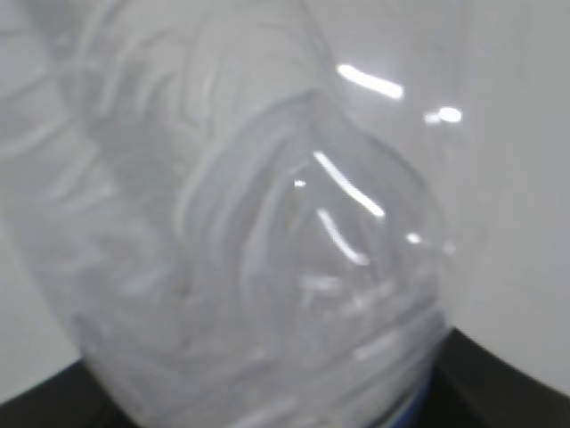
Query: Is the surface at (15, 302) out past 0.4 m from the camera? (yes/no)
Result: No
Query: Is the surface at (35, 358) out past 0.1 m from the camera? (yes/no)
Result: Yes
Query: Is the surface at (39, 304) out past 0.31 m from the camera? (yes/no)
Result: No
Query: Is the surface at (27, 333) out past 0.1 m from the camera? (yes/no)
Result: Yes
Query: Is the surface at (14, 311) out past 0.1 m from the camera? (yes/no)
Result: Yes
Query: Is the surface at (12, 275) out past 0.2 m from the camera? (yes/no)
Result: Yes
